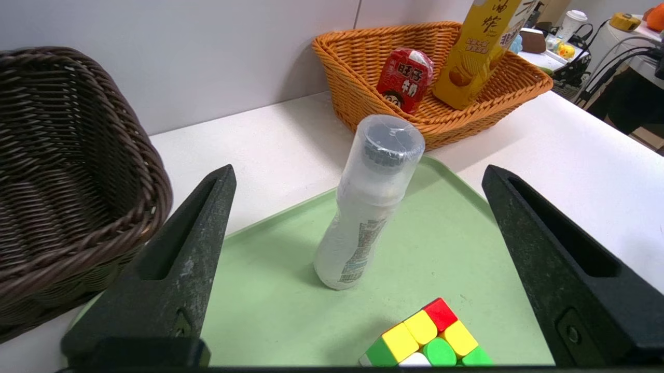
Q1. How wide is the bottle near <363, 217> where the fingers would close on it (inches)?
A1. approx. 1.5in

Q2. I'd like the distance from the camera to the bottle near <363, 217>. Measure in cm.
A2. approx. 20.4cm

